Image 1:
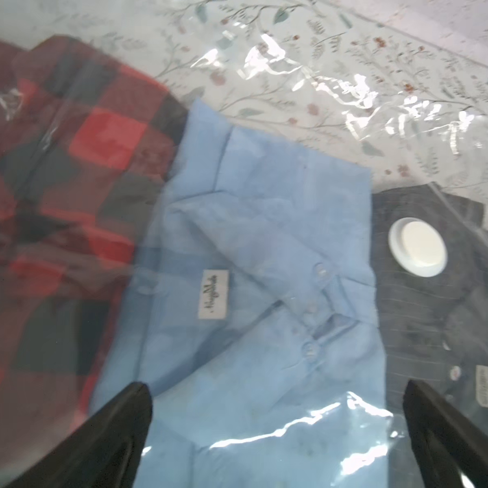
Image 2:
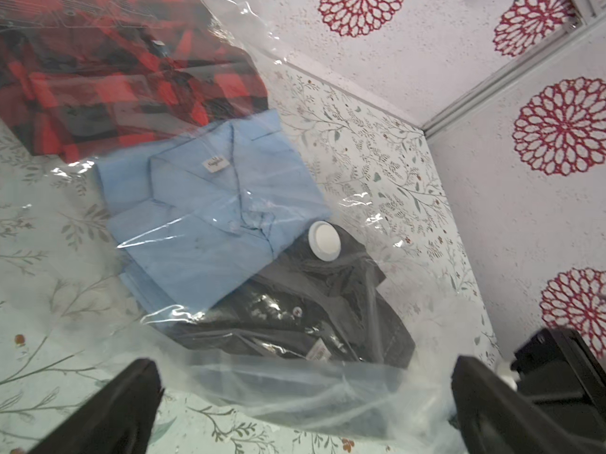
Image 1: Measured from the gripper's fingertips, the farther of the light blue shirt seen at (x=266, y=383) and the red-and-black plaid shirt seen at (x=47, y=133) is the red-and-black plaid shirt.
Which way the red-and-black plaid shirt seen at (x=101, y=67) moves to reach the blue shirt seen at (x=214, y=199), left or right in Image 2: right.
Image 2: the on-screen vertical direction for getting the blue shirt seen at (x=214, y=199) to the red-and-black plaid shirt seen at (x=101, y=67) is up
